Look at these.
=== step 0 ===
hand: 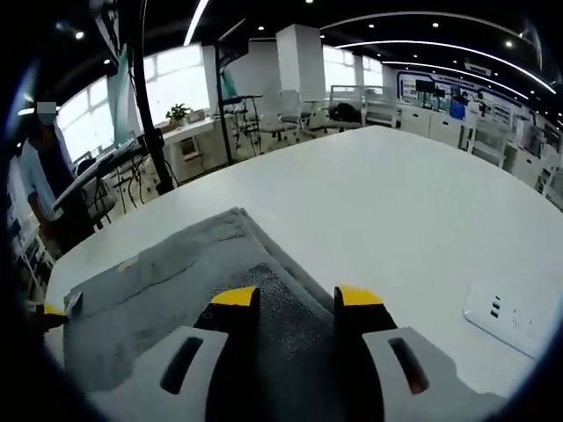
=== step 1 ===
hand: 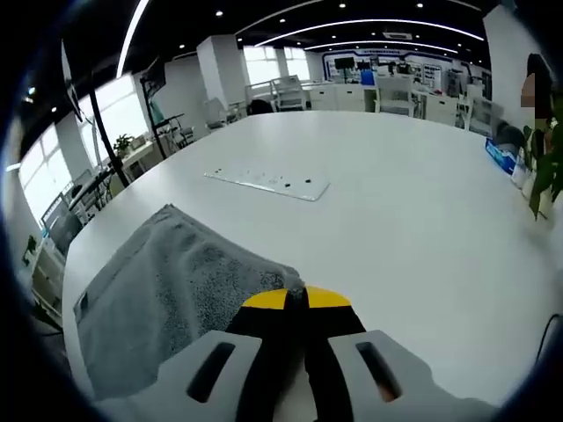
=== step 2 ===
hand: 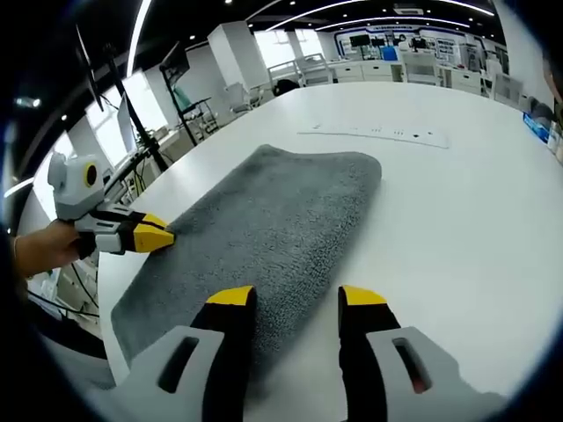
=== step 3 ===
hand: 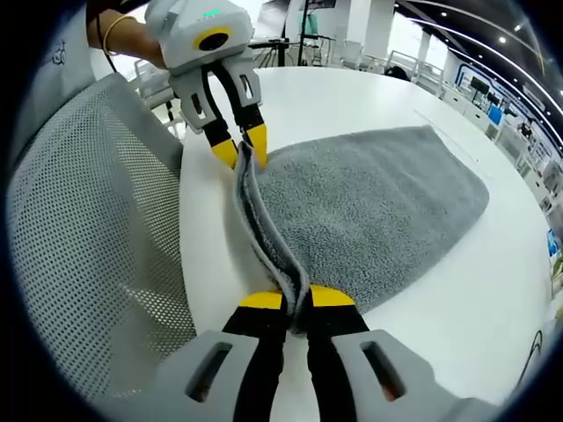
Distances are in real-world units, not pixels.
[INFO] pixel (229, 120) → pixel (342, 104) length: 23.1 cm
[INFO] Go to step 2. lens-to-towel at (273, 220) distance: 16.6 cm
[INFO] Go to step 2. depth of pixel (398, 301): 10.6 cm
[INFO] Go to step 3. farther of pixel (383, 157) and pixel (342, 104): Pixel (342, 104)
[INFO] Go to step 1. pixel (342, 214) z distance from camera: 22.4 cm
